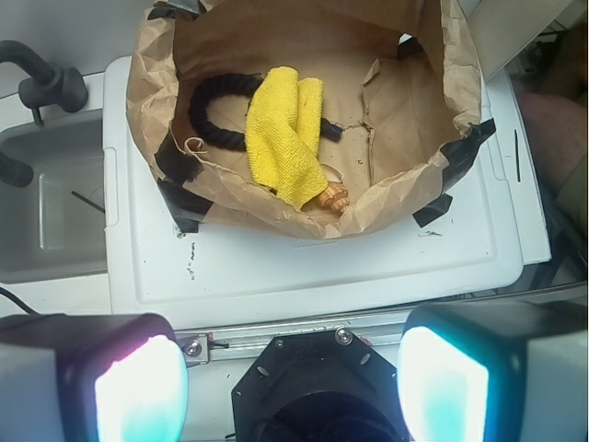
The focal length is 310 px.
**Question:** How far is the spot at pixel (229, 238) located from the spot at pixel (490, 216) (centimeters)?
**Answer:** approximately 27.1 cm

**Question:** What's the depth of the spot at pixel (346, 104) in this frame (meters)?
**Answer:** approximately 0.306 m

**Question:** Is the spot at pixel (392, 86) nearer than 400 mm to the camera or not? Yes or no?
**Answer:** yes

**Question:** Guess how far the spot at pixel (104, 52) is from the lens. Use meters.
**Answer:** approximately 0.325 m

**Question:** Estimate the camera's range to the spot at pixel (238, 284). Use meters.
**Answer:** approximately 0.298 m

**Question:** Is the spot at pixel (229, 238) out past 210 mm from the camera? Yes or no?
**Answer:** yes

